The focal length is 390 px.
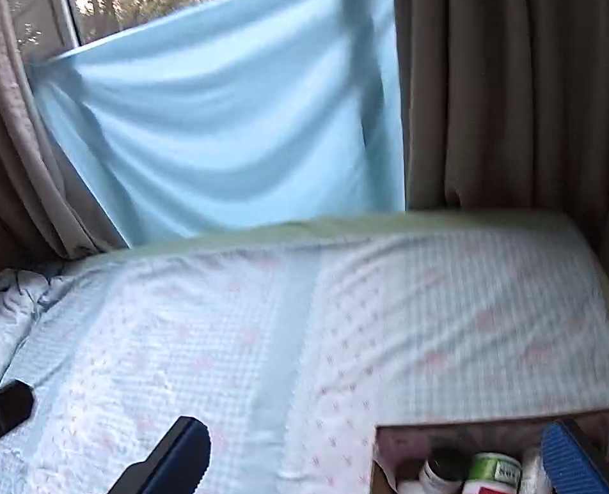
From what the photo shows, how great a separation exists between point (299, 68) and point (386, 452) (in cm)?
92.6

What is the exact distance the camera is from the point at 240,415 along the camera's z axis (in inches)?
23.73

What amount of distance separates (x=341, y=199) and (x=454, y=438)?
87.5 centimetres

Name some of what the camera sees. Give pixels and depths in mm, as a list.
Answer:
- dark-lidded jar (445,468): 394 mm
- green tub (493,468): 361 mm
- white bottle (533,491): 334 mm

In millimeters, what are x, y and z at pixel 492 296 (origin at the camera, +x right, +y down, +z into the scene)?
(337, 83, 645)

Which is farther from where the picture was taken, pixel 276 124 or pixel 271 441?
pixel 276 124

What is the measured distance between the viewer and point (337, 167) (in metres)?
1.136

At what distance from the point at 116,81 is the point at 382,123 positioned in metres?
0.839

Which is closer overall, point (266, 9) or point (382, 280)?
point (382, 280)

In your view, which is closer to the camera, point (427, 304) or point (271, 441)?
point (271, 441)

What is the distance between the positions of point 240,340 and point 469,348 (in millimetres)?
419

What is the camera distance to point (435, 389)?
1.766 ft

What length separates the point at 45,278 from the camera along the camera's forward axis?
1133 mm

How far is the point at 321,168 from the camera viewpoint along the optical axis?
114.5 centimetres

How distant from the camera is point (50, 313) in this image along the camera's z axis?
1.026 meters

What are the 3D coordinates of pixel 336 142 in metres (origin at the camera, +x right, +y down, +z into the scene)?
(0.084, -0.298, 1.092)

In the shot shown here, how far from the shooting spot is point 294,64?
0.975 metres

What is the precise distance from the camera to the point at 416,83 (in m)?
0.757
